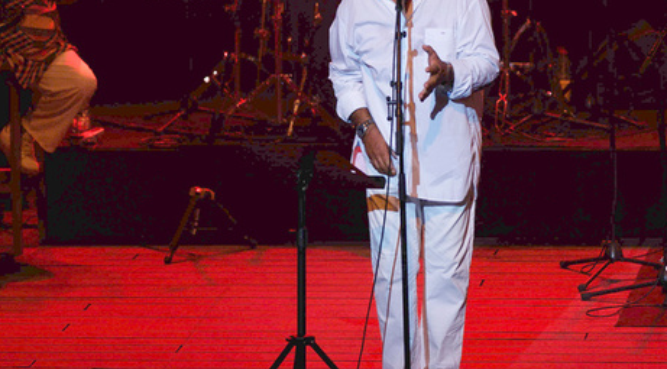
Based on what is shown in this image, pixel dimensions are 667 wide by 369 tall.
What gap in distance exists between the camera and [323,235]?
13.9 meters

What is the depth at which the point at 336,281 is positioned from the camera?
469 inches

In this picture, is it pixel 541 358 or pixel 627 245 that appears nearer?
pixel 541 358

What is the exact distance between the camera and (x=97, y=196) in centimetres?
1399

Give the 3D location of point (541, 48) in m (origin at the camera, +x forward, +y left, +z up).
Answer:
(18.14, -1.58, 1.03)

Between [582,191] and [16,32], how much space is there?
3293 millimetres

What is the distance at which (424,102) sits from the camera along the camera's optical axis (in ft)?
24.5

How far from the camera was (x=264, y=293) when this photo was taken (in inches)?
457

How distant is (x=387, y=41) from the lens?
755 cm

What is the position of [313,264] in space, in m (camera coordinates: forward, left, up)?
(12.70, 0.11, -0.42)

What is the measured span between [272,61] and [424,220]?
1098 centimetres

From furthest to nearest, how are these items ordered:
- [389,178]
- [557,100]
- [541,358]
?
[557,100] → [541,358] → [389,178]

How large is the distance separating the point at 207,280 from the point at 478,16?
16.0 ft

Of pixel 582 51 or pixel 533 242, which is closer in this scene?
pixel 533 242

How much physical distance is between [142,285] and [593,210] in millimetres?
2888

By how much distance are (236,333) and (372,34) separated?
2924 millimetres

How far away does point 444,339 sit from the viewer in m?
7.73

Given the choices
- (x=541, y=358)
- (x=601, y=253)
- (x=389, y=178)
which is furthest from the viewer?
(x=601, y=253)

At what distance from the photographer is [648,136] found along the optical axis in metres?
14.8

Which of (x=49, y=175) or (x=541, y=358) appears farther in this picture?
(x=49, y=175)

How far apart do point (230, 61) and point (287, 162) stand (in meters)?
4.96

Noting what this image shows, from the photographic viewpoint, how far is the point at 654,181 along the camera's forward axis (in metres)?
13.5

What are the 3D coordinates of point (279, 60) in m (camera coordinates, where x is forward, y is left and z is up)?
(15.99, 0.36, 0.83)
